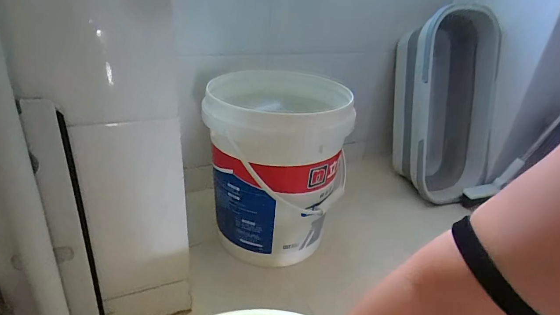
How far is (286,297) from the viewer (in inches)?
28.92

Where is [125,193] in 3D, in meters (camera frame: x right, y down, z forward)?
(-0.221, 0.052, 0.474)

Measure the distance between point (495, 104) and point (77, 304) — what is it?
1.16 m

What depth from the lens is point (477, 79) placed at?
0.99 m

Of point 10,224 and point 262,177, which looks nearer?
point 10,224

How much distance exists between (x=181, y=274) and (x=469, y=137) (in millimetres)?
948

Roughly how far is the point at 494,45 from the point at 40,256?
1.13 meters

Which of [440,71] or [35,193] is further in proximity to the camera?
[440,71]

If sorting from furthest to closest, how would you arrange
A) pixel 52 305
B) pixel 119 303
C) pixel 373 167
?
pixel 373 167
pixel 119 303
pixel 52 305

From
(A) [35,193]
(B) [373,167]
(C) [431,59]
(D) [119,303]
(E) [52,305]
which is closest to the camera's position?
(A) [35,193]

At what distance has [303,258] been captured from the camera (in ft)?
2.39

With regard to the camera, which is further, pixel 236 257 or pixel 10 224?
pixel 236 257

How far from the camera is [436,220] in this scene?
998 millimetres

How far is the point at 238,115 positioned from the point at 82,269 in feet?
1.04

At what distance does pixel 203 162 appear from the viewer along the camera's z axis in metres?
0.93

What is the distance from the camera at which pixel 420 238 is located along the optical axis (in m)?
0.99

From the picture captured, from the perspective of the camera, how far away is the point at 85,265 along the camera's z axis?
0.46 meters

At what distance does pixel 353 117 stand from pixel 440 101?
48.0cm

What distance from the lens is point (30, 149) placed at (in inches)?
14.02

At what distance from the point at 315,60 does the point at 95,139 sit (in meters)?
0.66

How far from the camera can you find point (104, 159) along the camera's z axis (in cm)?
44.2

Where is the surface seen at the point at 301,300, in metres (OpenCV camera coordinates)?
(0.046, 0.312, 0.732)

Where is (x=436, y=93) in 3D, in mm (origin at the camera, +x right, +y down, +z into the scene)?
(445, -181, 959)
